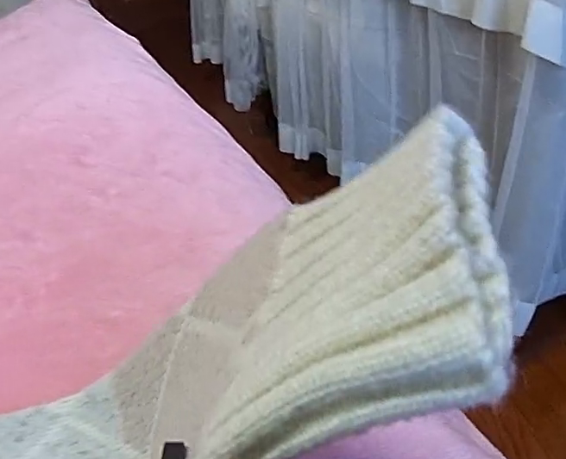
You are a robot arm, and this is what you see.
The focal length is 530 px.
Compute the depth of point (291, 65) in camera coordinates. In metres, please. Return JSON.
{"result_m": 1.166}
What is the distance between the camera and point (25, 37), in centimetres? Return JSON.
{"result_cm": 91.6}
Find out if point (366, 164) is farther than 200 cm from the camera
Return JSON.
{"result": false}
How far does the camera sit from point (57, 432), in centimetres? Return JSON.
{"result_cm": 25.2}
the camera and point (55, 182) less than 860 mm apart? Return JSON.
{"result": true}
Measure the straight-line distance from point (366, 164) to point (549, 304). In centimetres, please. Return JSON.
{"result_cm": 47.1}
